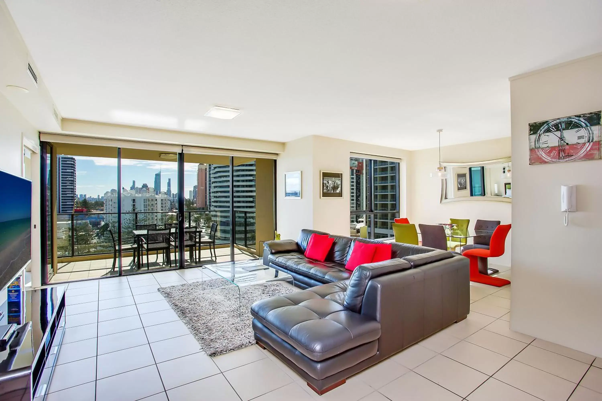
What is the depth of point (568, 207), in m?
2.68
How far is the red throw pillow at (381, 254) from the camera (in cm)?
380.3
